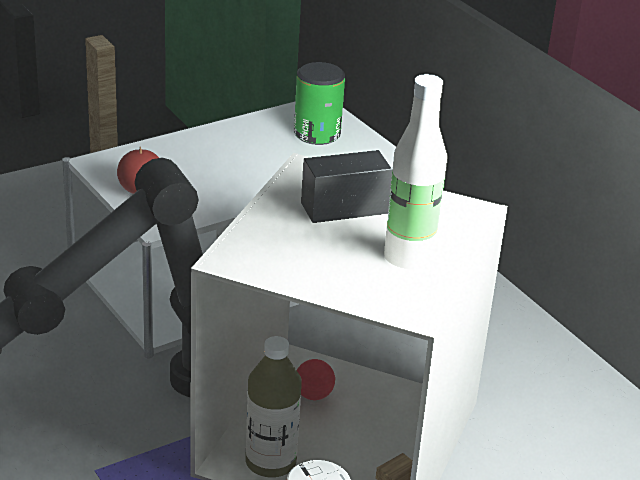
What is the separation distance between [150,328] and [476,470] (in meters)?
0.498

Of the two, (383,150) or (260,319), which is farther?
(383,150)

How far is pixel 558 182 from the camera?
1955 mm

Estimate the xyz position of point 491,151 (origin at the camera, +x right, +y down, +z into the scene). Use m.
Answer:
(0.269, -0.139, 2.079)

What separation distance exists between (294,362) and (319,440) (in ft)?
0.550

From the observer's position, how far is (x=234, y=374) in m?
1.752

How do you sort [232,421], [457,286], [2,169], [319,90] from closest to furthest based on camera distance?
1. [457,286]
2. [232,421]
3. [319,90]
4. [2,169]

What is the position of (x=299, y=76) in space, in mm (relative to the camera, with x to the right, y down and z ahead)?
(-31, -249, 2019)

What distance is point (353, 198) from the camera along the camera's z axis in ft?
5.329

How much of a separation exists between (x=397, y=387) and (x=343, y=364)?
8.9cm

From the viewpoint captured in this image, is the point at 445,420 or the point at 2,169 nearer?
the point at 445,420

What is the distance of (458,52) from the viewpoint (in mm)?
2089

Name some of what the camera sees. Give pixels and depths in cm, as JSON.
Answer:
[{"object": "bottle", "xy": [273, 412], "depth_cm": 164.7}, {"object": "box", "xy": [346, 186], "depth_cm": 161.1}]

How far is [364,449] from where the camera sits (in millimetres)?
1762

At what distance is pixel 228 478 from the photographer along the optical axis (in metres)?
1.701

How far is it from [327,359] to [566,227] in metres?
0.406

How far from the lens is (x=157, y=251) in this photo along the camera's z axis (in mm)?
2118

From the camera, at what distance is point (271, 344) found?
162.8cm
